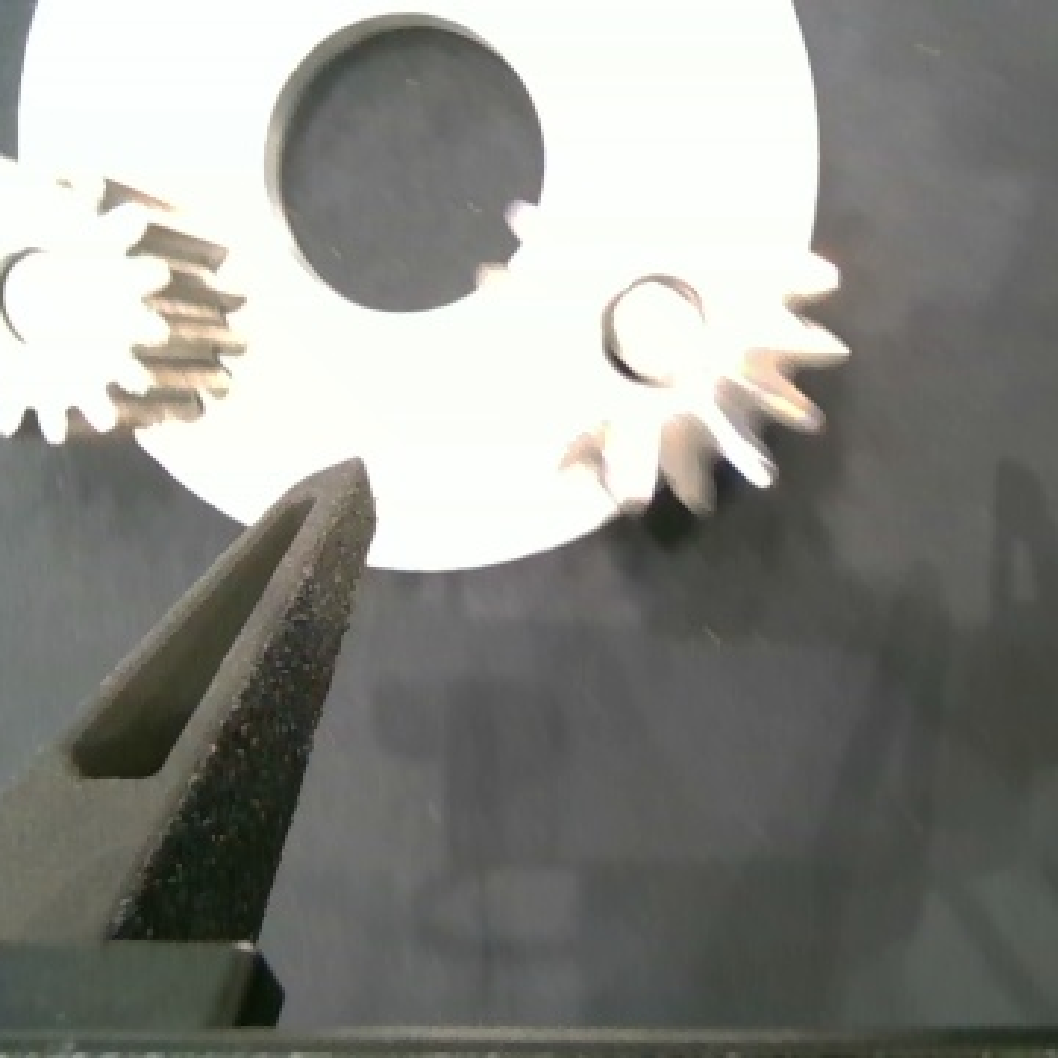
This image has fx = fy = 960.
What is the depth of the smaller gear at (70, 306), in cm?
14.6
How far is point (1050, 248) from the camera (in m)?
0.17
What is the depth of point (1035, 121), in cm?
16.3
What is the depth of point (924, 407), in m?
0.17
